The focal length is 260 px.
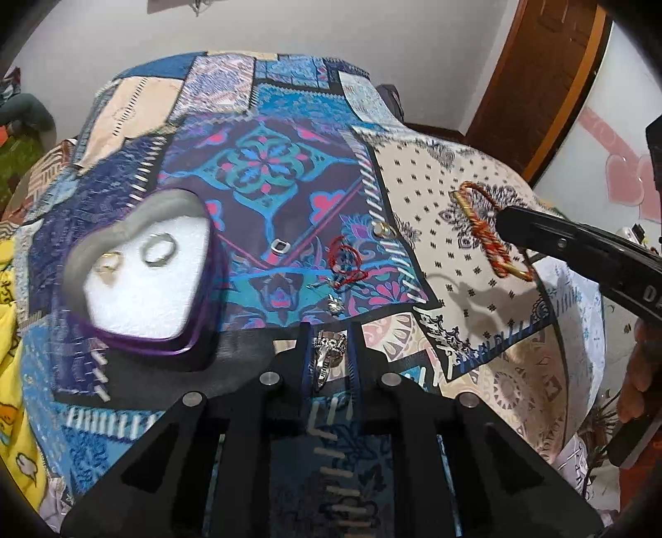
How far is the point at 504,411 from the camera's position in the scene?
11.4 cm

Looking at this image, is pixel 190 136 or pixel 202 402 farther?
pixel 190 136

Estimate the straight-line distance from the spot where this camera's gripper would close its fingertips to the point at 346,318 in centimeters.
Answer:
1.7

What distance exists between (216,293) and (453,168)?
29.0 centimetres

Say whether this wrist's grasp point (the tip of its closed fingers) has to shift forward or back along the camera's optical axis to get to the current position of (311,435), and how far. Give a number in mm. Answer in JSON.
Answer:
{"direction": "back", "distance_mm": 35}

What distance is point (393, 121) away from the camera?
0.51m

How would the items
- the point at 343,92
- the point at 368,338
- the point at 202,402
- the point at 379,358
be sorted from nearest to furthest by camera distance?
the point at 202,402 < the point at 379,358 < the point at 368,338 < the point at 343,92

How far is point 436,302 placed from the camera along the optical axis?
0.16m

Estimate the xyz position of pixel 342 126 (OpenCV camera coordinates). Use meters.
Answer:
(0.012, -0.166, 0.268)

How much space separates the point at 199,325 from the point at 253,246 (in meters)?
0.07

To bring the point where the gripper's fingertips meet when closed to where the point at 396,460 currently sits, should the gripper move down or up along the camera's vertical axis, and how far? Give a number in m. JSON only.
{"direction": "down", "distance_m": 0.017}

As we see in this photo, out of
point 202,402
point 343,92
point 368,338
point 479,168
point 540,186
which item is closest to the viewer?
point 202,402

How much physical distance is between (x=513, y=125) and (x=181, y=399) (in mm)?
2121

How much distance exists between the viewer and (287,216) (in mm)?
174

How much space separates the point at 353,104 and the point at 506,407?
0.63 meters

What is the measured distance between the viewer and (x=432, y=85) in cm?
138.5

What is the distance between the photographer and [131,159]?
17.1cm

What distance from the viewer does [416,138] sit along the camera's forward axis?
29.8cm

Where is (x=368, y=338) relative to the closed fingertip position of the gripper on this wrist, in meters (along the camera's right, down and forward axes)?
(0.020, 0.005, 0.006)

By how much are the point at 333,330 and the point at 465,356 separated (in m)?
0.09

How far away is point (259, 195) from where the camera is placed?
0.18m

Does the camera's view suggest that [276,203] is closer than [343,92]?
Yes

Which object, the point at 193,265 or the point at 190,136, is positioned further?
the point at 190,136

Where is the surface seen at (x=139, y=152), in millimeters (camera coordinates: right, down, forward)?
(-189, -112, 177)

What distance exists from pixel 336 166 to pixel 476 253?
0.15 meters

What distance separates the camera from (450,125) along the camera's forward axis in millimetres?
1762

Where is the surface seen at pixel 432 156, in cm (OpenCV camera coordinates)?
(12.2, -13.4, 27.1)
